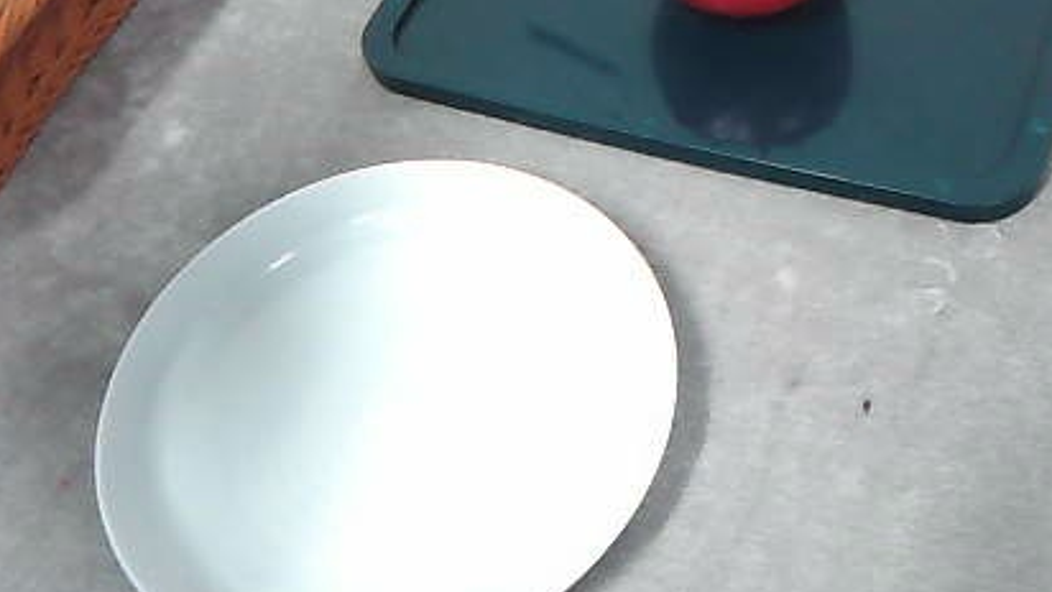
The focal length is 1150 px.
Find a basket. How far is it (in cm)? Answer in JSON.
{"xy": [42, 21], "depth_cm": 43.9}
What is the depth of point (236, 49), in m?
0.476
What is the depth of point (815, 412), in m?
0.363
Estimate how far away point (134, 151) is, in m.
0.454
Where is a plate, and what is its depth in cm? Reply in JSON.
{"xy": [386, 417], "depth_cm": 37.6}
